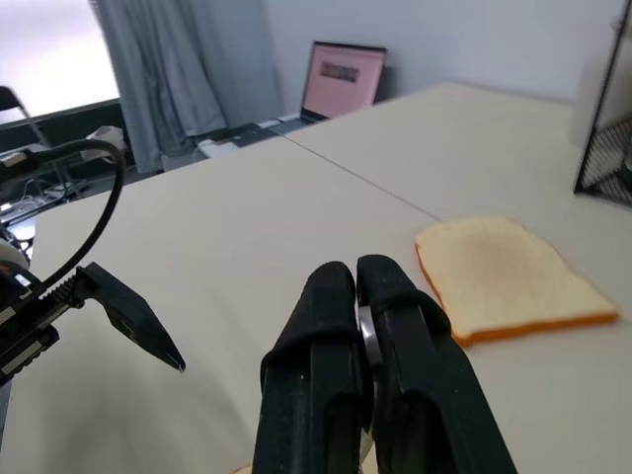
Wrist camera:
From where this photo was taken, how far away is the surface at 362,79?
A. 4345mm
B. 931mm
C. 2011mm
B
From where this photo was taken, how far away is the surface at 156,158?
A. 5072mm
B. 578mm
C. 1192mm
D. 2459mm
C
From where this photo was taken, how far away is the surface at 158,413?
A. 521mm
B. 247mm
B
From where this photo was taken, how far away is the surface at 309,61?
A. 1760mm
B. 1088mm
B
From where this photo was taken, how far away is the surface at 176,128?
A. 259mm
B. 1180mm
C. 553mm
B
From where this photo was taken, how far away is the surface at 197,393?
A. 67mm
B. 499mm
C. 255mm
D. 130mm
C
